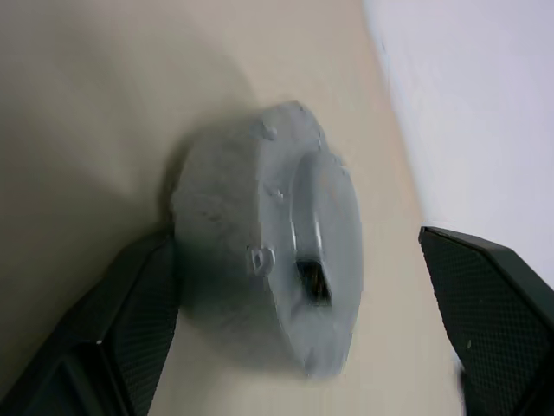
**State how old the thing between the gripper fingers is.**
I can't tell its age from the photo.

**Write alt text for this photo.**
A rounded grey part with a slot in its face sits on a beige surface between two black gripper fingers.

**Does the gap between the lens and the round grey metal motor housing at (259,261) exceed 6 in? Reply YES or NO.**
NO

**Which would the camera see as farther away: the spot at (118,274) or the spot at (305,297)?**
spot at (305,297)

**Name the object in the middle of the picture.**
a round grey housing-like part

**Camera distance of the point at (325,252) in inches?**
3.5

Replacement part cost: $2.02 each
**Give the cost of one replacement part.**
One replacement part costs $2.02.

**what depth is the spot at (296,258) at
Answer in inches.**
3.5

